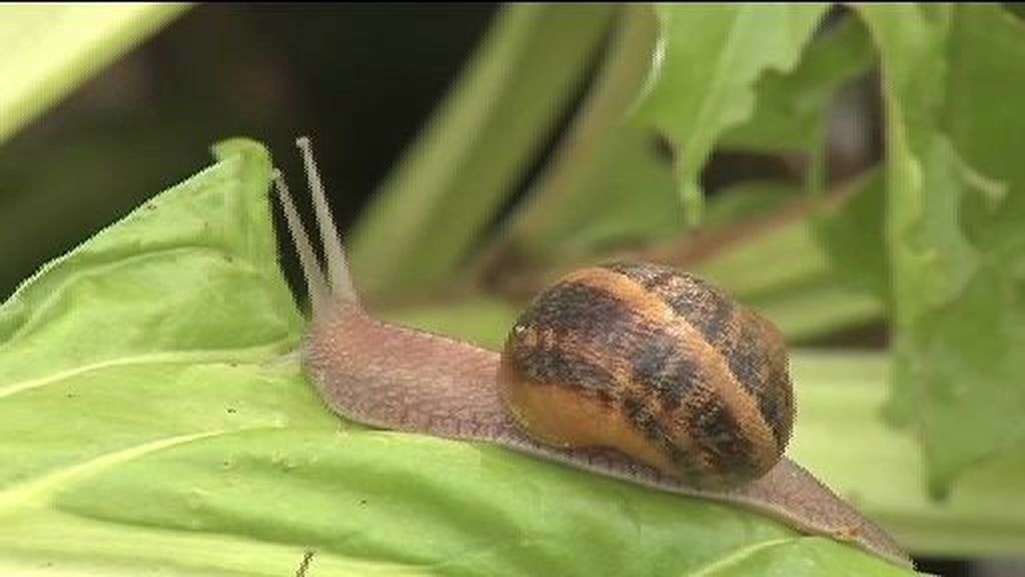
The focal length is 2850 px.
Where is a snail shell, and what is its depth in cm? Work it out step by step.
Location: (652, 374)
Edge pixels: (510, 335), (792, 413)
Size in pixels = √((792 - 510)² + (413 - 335)²) = 293 px
Actual size ≈ 3.0 cm
Distance = focal length × actual size / size in pixels = 2850 × 3.0 / 293 = 29.2 cm
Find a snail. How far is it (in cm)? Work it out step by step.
Location: (587, 384)
Edge pixels: (314, 307), (904, 553)
Size in pixels = √((904 - 314)² + (553 - 307)²) = 639 px
Actual size ≈ 6.6 cm
Distance = focal length × actual size / size in pixels = 2850 × 6.6 / 639 = 29.4 cm
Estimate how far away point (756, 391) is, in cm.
29.2
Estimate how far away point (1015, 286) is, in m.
0.36
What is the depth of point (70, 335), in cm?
29.1
